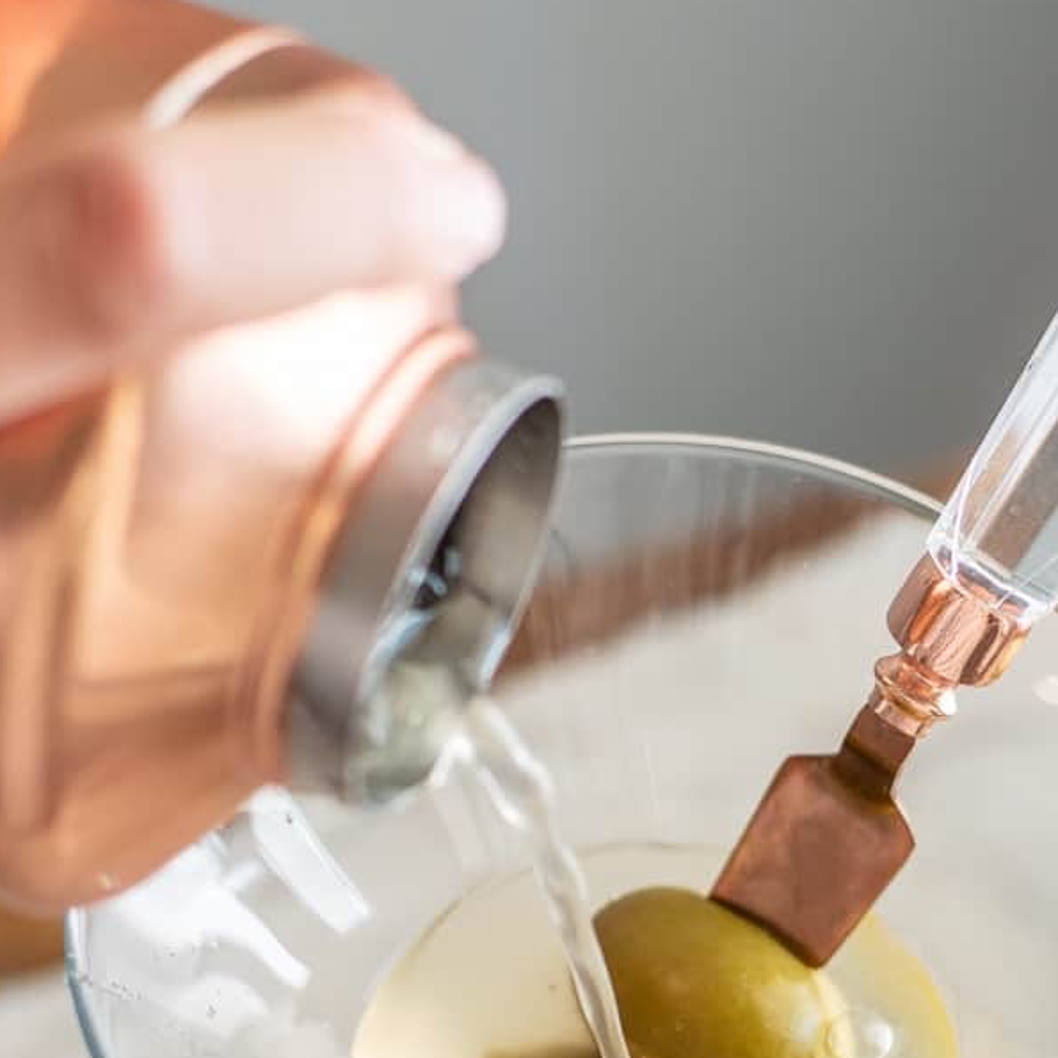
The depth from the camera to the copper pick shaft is 13.0 in.
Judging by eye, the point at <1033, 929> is 14.0 in from the camera.
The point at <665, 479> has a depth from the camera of 14.1 in.
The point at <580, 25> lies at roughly 19.3 in from the camera.
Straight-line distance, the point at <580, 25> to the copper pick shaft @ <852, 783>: 7.9 in.
